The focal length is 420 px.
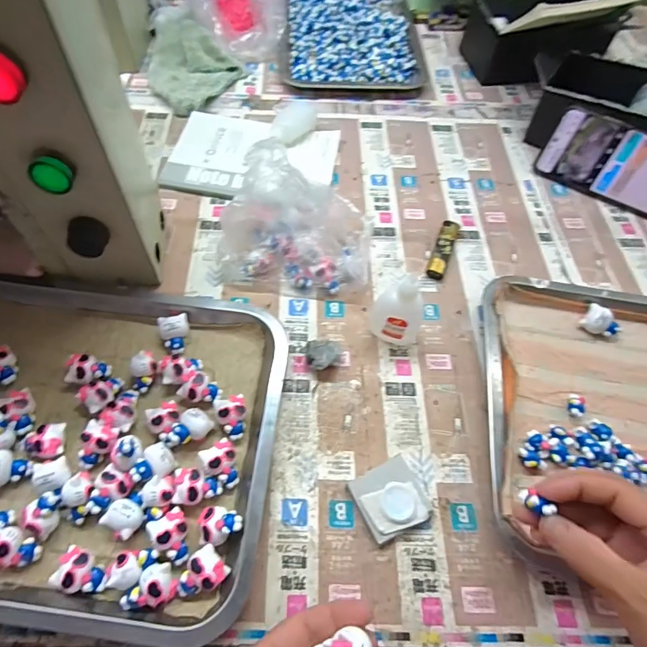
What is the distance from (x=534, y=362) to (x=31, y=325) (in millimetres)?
476

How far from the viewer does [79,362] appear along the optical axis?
0.349 m

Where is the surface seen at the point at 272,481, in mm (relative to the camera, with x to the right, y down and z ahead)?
(-41, 126, 331)

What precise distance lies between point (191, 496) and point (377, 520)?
0.457 feet

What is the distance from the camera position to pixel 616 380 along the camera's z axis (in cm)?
40.9

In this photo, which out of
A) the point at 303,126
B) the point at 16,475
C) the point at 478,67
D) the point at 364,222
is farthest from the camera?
the point at 478,67

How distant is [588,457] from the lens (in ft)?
1.146

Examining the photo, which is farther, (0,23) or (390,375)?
(390,375)

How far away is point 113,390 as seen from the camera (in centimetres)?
34.5

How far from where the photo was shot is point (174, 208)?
0.476 meters

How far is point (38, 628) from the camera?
27.0 cm

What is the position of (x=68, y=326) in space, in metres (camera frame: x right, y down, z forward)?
(-0.240, 0.003, 0.385)

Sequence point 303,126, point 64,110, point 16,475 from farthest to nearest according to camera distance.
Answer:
point 303,126 → point 16,475 → point 64,110

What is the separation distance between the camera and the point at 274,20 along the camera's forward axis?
0.643 metres

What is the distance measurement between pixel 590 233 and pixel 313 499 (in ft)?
1.408

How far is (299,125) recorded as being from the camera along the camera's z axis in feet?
1.761

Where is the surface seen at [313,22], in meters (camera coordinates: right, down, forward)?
(-0.017, -0.463, 0.668)

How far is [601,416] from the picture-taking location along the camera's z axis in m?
0.389

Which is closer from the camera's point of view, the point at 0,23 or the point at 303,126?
the point at 0,23

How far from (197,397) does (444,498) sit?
217 millimetres

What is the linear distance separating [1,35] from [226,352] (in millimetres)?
260

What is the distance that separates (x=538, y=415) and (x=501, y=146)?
14.47 inches

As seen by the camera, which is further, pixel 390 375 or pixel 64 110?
pixel 390 375
